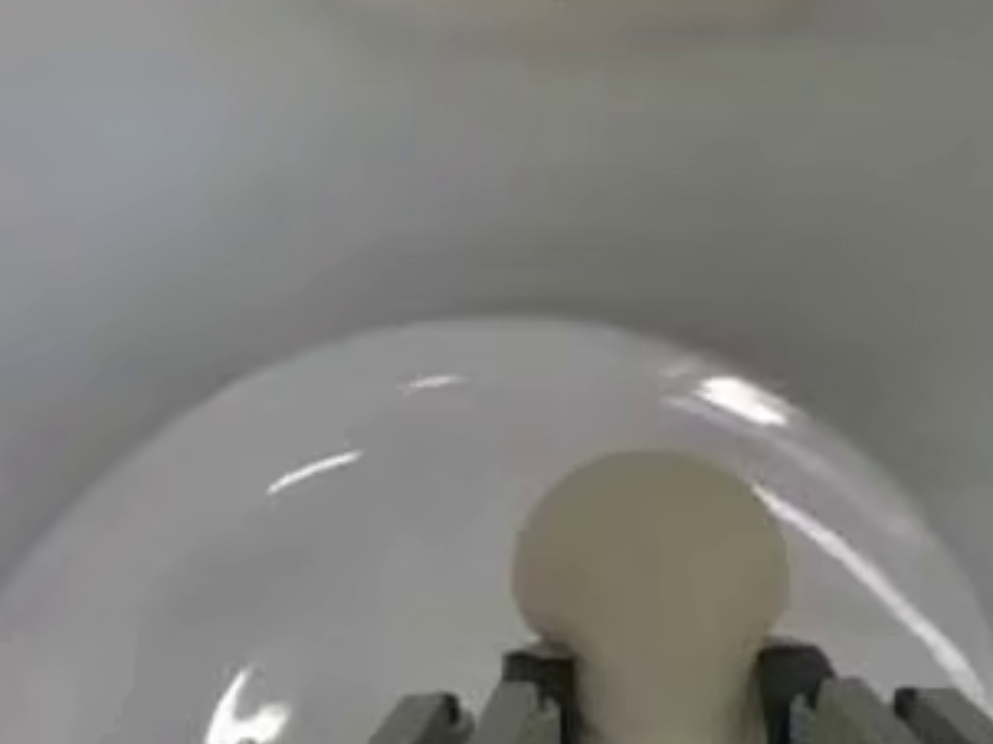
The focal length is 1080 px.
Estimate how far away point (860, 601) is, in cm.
31.8
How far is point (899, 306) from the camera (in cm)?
33.5
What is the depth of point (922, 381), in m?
0.335
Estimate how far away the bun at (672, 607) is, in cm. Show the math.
Actual size: about 5.5 cm
Edges: (519, 607), (784, 607)
Size in the image = 784 - 519 = 265 px
Depth = focal length * actual size / size in the image = 1080 * 5.5 / 265 = 22.4 cm
